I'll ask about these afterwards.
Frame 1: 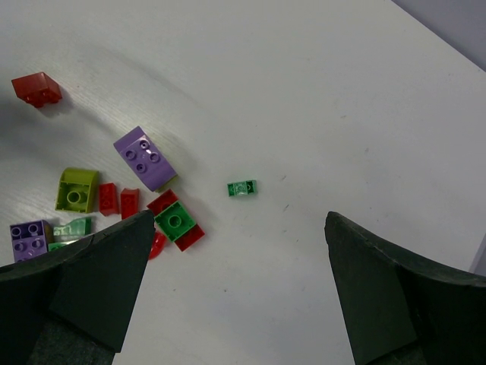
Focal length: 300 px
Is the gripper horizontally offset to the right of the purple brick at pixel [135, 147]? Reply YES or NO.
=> YES
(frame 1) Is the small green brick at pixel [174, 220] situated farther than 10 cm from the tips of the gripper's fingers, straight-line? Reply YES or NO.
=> YES
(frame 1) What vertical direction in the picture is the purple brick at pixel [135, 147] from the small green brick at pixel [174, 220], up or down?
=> up
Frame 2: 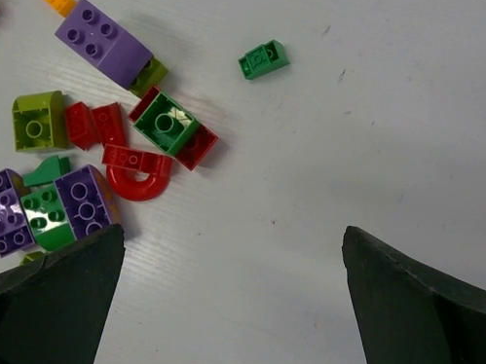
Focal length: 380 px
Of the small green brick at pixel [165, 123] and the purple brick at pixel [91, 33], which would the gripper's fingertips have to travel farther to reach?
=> purple brick
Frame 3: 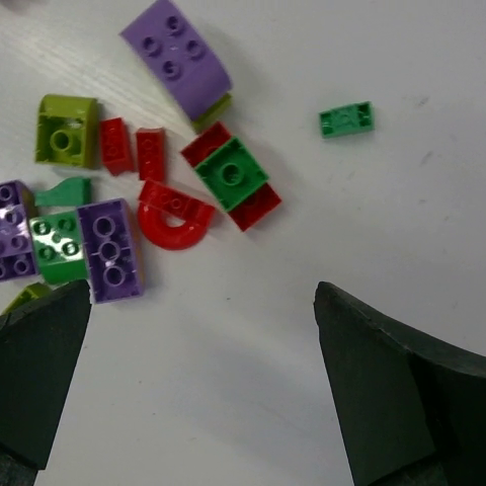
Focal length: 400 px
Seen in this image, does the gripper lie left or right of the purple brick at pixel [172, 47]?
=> right
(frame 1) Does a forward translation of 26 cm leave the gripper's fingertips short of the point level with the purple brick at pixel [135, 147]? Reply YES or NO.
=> NO
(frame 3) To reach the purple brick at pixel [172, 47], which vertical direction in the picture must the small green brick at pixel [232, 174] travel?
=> up
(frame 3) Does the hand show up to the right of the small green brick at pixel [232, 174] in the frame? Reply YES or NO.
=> NO
